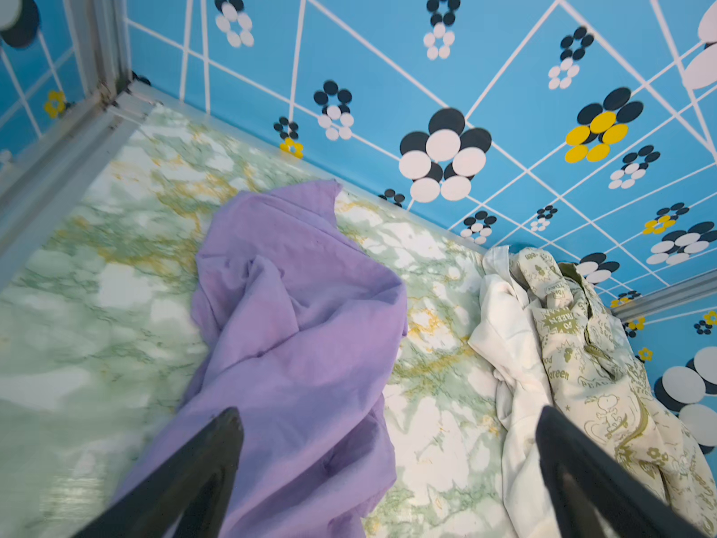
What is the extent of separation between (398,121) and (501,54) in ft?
0.511

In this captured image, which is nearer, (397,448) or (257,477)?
(257,477)

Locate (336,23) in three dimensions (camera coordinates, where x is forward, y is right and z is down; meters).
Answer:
(0.349, -0.026, -0.275)

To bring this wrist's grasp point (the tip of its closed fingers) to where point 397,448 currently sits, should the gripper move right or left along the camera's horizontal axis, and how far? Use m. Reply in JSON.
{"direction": "right", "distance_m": 0.040}

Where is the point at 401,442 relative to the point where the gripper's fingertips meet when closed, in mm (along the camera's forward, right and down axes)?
(273, 45, 148)

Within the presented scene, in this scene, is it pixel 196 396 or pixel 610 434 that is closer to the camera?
pixel 196 396

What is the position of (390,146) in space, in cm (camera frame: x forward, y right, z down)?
(47.7, 5.4, -18.7)

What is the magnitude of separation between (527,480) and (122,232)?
21.67 inches

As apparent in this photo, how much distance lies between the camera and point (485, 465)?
1.326ft

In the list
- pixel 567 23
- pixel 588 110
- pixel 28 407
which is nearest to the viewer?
pixel 28 407

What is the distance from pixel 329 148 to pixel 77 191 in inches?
12.11

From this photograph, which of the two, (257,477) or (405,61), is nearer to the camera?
(257,477)

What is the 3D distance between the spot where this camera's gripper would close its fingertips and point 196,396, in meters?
0.221

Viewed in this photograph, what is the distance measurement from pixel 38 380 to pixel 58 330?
0.036 m

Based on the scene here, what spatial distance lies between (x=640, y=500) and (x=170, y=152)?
0.476 meters

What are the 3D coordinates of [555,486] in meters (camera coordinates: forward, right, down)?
(0.082, 0.055, 0.056)

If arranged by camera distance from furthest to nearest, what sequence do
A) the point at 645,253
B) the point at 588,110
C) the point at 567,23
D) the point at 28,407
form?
the point at 645,253, the point at 588,110, the point at 567,23, the point at 28,407

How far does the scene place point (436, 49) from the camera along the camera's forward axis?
0.358m

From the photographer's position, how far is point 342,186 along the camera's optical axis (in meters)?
0.491

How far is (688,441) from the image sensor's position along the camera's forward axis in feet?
1.709

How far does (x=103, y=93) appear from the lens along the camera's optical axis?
40.8 centimetres

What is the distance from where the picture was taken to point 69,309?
28.9cm

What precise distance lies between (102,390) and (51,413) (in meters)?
0.029

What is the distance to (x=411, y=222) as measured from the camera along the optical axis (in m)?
0.544

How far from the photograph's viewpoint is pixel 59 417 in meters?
0.261

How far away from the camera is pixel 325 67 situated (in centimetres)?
39.2

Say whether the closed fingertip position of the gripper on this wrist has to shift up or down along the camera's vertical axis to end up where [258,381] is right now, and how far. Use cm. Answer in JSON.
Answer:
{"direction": "down", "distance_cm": 4.9}
